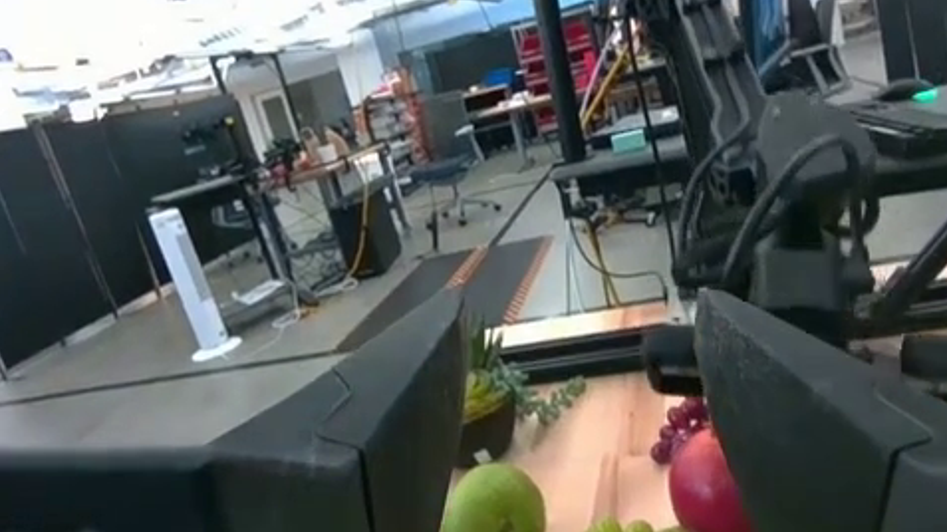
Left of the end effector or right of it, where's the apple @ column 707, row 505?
For the apple @ column 707, row 505, it's right.

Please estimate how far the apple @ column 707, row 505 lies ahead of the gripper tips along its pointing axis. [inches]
About 9 inches.

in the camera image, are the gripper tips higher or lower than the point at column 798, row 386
In the camera image, the gripper tips appear higher than the point at column 798, row 386.

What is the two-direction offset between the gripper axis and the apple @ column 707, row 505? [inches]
It's 4 inches to the right and 11 inches down.

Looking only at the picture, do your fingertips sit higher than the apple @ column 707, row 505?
Yes.

